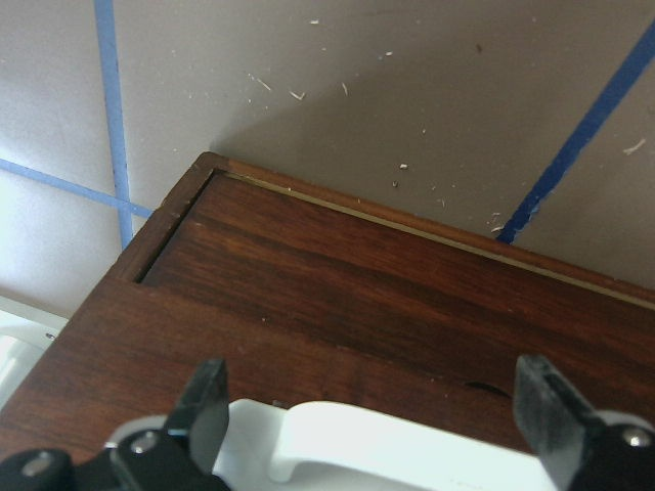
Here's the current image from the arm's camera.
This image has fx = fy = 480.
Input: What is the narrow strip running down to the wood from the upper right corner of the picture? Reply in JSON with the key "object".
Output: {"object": "blue tape"}
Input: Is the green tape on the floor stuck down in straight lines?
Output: The lines are straight, but the tape is blue.
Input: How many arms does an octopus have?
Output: Eight arms.
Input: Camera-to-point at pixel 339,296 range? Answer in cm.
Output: 23.3 centimetres
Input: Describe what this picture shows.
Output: A dark brown wooden piece with a recessed panel sits above a grey-brown floor marked with blue tape and scattered with small bits of debris, with a white object and black gripper fingers at the bottom.
